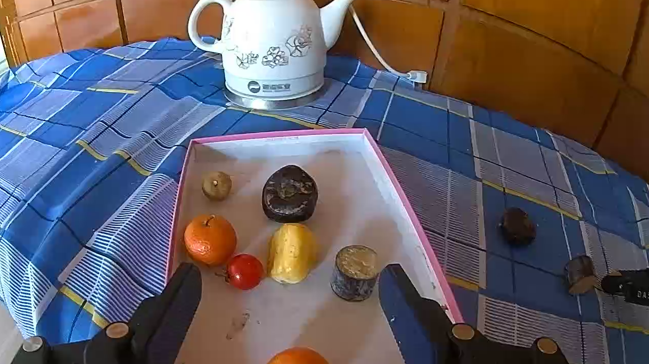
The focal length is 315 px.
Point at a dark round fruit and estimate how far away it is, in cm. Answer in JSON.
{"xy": [291, 193], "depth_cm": 25.7}
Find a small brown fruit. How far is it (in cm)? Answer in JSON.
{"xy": [216, 184], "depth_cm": 27.1}
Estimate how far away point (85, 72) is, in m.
0.56
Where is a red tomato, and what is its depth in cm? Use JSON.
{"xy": [244, 271], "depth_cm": 20.8}
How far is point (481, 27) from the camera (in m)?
0.40
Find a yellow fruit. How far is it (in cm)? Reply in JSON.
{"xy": [292, 252], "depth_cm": 21.2}
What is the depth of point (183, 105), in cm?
41.5
